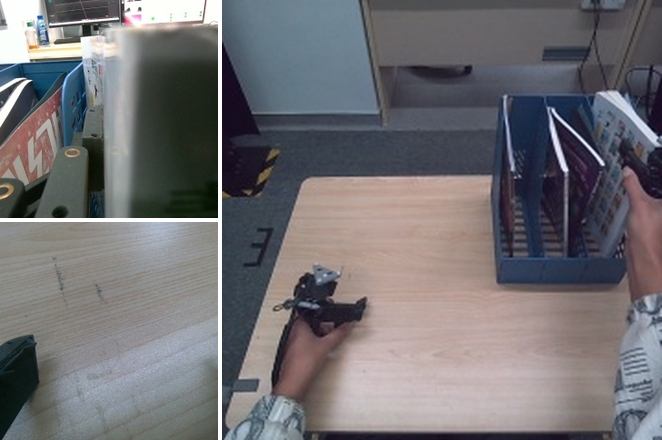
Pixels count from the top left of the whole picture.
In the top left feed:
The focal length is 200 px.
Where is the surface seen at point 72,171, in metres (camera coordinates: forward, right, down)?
(0.069, -0.013, 0.022)

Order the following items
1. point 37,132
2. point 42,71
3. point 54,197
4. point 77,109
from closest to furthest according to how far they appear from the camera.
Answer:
point 54,197
point 37,132
point 77,109
point 42,71

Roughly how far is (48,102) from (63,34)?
6.342 ft

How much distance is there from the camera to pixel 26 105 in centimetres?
18.3

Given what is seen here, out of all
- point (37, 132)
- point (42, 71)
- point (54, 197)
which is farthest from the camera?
point (42, 71)

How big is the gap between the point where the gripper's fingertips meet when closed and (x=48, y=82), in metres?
0.154

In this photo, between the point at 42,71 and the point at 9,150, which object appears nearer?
the point at 9,150

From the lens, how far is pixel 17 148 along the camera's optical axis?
10.5 cm

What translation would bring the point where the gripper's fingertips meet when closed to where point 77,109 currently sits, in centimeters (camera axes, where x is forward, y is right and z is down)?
(7.5, -3.5, -0.6)

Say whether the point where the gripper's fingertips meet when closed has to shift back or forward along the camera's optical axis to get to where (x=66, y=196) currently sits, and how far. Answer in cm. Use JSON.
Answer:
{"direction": "back", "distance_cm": 5.3}

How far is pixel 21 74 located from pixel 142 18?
1.477m

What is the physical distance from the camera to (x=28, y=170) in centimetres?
11.5

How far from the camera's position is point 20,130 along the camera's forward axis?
0.108 metres

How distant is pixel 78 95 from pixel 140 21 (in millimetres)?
1510

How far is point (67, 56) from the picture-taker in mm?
1296

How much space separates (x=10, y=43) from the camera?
1.307m

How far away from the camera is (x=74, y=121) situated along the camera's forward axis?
7.06 inches

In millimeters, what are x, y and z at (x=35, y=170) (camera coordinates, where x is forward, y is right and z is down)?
(123, -47, 39)

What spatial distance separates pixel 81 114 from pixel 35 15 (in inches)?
58.69

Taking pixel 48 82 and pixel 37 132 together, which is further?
pixel 48 82

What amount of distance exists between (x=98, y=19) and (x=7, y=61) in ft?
2.508

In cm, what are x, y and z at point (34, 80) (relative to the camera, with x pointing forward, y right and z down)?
(23.9, -9.2, -3.5)

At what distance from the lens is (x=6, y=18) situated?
124.5 cm

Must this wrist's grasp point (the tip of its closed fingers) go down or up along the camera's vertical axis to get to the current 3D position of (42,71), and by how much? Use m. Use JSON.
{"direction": "up", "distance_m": 0.052}

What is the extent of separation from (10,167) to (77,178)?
5.0 cm

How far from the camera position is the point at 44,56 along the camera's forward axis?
1.324 m

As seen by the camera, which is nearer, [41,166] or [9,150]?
[9,150]
